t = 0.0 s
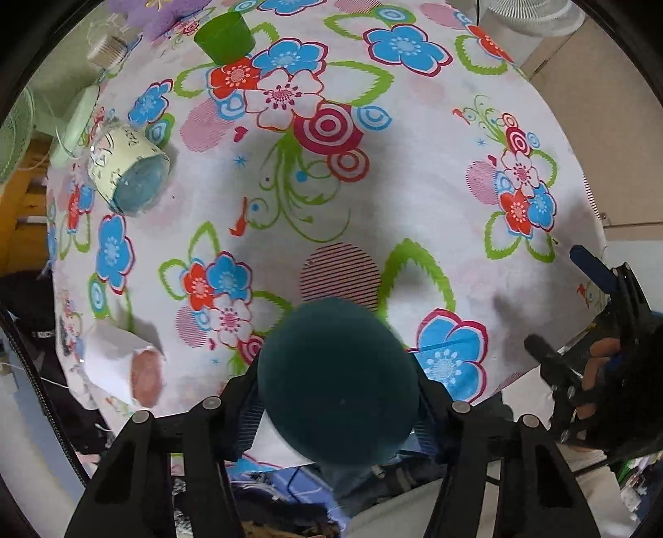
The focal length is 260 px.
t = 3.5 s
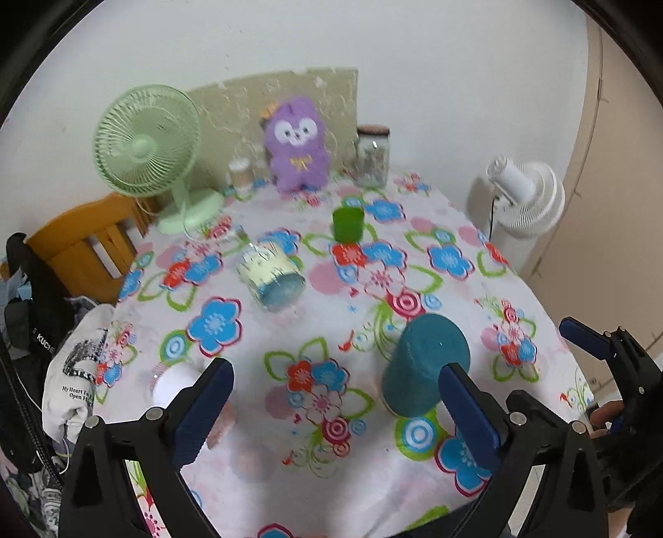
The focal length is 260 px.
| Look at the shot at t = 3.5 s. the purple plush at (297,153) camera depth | 0.495 metres |
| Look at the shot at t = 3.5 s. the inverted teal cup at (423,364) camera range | 0.165 metres |
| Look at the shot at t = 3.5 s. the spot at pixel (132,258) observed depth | 0.606 metres |
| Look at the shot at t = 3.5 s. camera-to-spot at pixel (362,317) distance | 0.323 metres |
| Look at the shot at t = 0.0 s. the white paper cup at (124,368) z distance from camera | 0.154 metres |
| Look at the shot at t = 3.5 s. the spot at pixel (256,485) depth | 0.187 metres |
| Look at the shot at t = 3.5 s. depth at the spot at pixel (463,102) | 0.539 metres |
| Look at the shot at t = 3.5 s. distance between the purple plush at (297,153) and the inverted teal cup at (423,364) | 0.499 metres |
